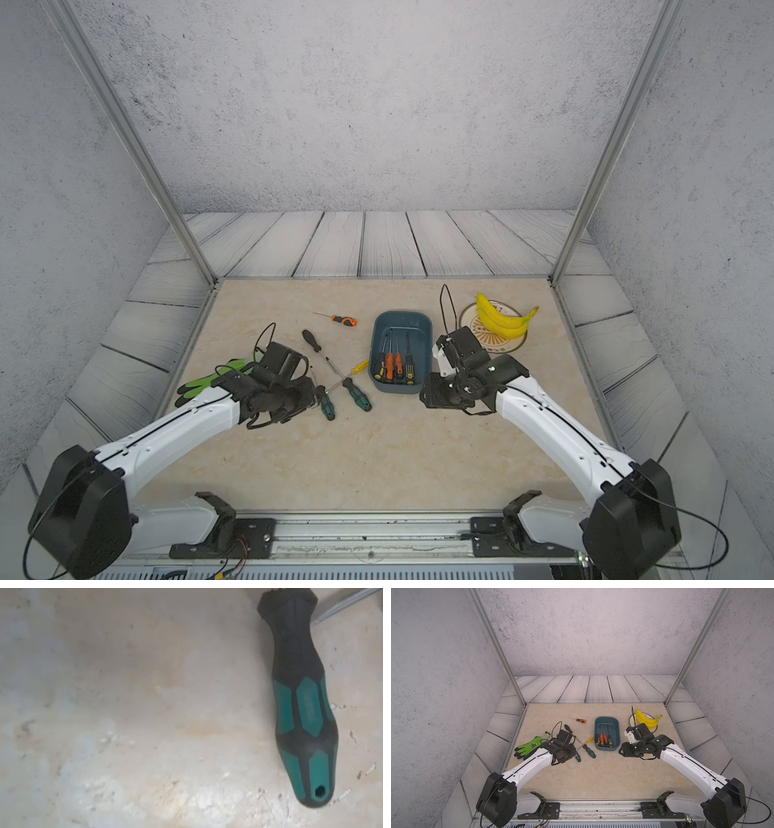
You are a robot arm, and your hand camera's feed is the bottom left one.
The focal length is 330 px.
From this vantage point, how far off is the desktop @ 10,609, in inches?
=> about 5.7 in
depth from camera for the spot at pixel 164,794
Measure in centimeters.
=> about 17.2 cm
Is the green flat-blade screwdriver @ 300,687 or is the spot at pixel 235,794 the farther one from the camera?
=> the spot at pixel 235,794
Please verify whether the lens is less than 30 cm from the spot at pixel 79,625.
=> yes
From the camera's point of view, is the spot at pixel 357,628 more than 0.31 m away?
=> no
